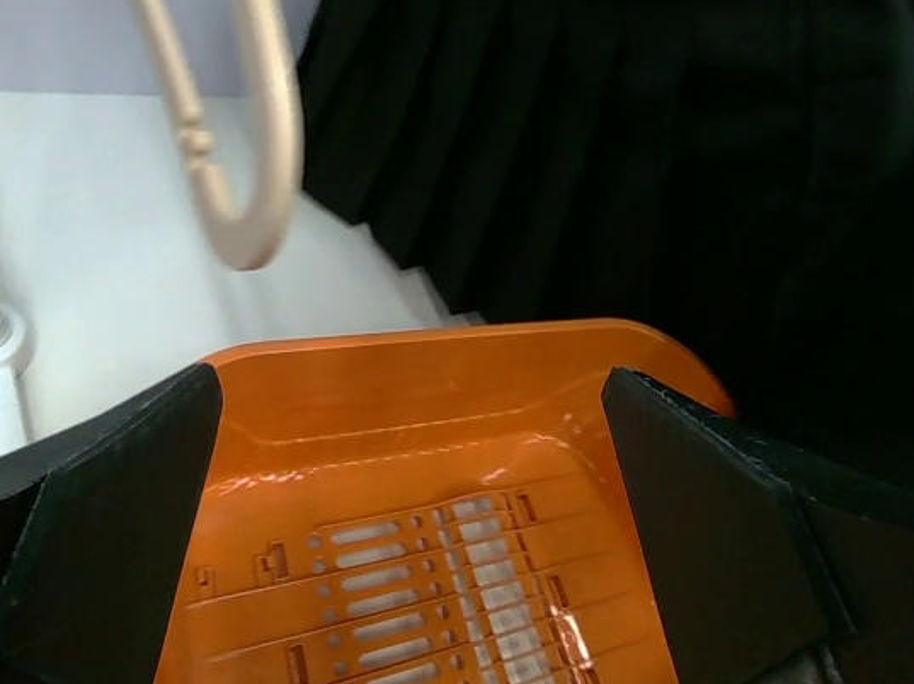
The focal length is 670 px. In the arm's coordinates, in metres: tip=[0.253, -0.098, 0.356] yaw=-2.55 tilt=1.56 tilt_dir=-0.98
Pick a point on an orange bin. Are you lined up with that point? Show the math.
Orange bin: pixel (416, 531)
Going straight down, the gripper lands at: (236, 667)
Offset right in the image ≈ 0.110 m
Offset up in the image ≈ 0.096 m
Image right, in the arm's axes = (cos(yaw), sin(yaw)) = (cos(-2.55), sin(-2.55)) = (-0.830, -0.558)
Image up, in the arm's axes = (-sin(yaw), cos(yaw)) = (0.558, -0.830)
Move = offset right × image right + offset up × image up = 0.110 × (-0.830, -0.558) + 0.096 × (0.558, -0.830) = (-0.038, -0.141) m
Goal = tip + move = (0.253, -0.098) + (-0.038, -0.141) = (0.215, -0.239) m
Length of the move = √((-0.038)² + (-0.141)²) = 0.146 m
Lined up (within 0.02 m)? 0.146 ≥ 0.02, so no
